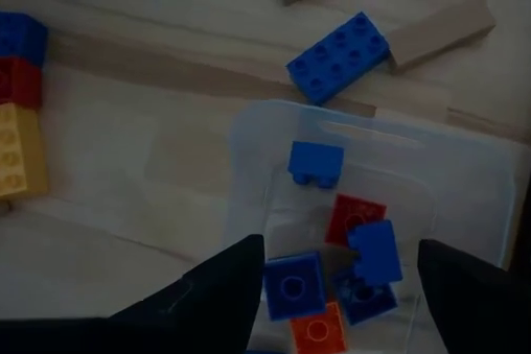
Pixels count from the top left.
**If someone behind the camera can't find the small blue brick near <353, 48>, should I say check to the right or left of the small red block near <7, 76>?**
Right

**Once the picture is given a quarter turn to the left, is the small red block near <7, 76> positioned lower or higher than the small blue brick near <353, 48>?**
Lower

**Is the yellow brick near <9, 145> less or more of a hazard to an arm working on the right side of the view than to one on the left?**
Less

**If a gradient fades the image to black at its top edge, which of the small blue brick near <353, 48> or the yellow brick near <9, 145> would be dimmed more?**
The small blue brick

